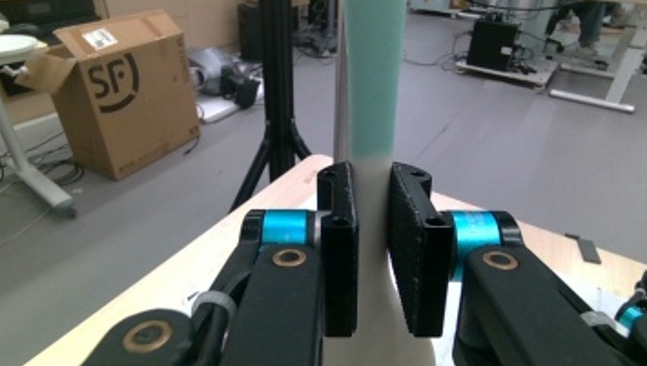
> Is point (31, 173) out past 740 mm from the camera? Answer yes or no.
Yes.
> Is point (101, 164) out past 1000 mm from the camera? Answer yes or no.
Yes.
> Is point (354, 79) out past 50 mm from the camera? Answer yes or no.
Yes.
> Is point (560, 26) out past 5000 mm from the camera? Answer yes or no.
No.
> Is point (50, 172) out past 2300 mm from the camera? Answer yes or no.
No.
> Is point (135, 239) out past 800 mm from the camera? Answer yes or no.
Yes.
